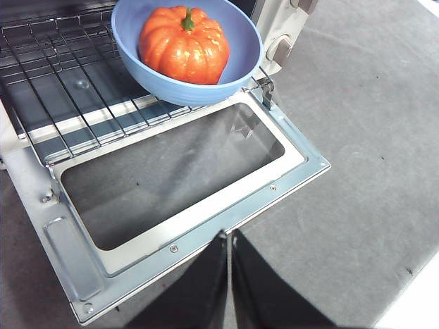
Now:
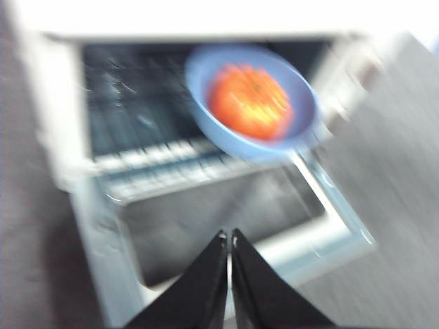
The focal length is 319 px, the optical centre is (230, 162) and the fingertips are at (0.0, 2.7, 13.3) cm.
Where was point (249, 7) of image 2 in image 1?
out of view
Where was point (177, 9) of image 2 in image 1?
out of view
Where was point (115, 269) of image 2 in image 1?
[67, 238]
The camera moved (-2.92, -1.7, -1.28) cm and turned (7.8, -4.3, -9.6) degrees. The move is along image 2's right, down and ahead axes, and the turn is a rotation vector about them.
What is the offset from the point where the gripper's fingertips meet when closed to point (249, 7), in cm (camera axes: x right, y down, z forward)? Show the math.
Match in image 1: out of view, so can't triangulate
Depth ≈ 25.4 cm
Right of the camera = (x − centre x) × depth / focal length = (249 − 230) × 25.4 / 319 = 1.5 cm
Down from the camera = (y − centre y) × depth / focal length = (7 − 162) × 25.4 / 319 = -12.3 cm
From the fingertips = (right, down, depth) − fingertips = (1.5, -12.3, 25.4) − (0.0, 2.7, 13.3) = (1.5, -15.0, 12.1) cm
Would closing now pinch that exact spot? no
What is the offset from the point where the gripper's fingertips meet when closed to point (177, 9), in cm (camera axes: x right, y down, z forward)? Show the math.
Match in image 1: out of view, so can't triangulate
Depth ≈ 22.2 cm
Right of the camera = (x − centre x) × depth / focal length = (177 − 230) × 22.2 / 319 = -3.7 cm
Down from the camera = (y − centre y) × depth / focal length = (9 − 162) × 22.2 / 319 = -10.6 cm
From the fingertips = (right, down, depth) − fingertips = (-3.7, -10.6, 22.2) − (0.0, 2.7, 13.3) = (-3.7, -13.3, 8.9) cm
Would closing now pinch that exact spot? no
